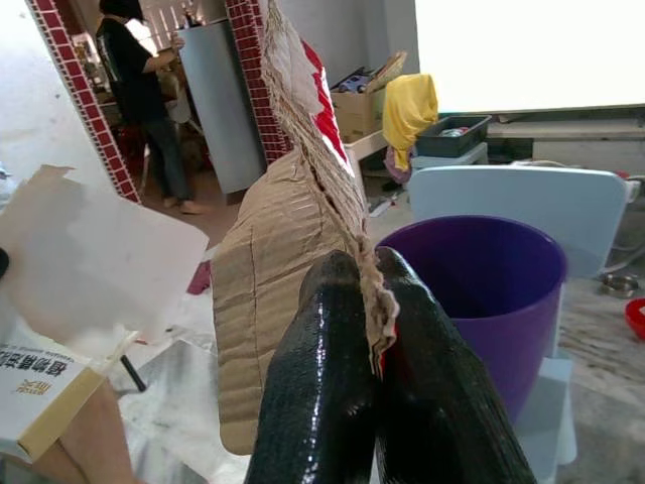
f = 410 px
Comparing pixel (611, 179) with pixel (463, 348), the object at greater depth is pixel (611, 179).
Comparing pixel (337, 310) with pixel (592, 331), the object at greater depth is pixel (592, 331).
Comparing pixel (571, 444) with pixel (218, 463), the object at greater depth is pixel (218, 463).
Taking depth into account, pixel (571, 444) and pixel (600, 393) are 19.6cm apart.
